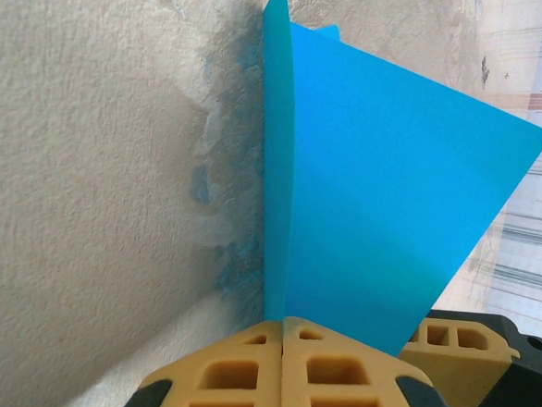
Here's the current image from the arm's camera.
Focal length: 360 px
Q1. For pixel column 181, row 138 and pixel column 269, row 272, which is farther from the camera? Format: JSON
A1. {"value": "pixel column 269, row 272"}

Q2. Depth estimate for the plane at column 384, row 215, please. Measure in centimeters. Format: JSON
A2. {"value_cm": 10.7}

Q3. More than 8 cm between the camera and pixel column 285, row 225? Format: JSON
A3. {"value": true}

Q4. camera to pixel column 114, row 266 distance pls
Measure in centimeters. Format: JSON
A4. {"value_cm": 8.4}

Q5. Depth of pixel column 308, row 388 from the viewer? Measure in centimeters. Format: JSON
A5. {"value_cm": 6.0}

